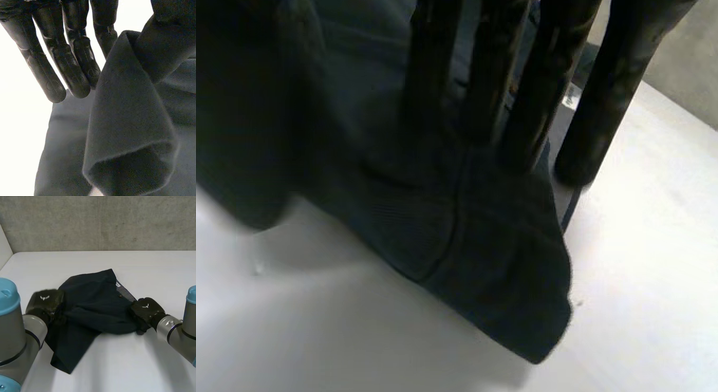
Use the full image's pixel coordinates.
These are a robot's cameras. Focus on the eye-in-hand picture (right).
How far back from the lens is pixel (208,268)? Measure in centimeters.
23

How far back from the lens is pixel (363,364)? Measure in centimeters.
23

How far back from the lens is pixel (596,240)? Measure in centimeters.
35

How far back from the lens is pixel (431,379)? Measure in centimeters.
23

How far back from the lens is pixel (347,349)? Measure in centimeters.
23

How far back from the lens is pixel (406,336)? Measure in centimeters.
25

